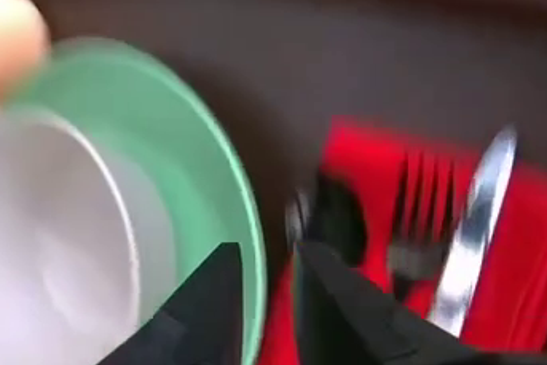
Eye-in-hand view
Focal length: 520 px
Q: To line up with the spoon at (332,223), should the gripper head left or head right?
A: right
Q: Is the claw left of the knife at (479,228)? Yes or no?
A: yes
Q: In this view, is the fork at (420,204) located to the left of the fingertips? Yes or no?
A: no
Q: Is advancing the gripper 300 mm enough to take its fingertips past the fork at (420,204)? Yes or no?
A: yes
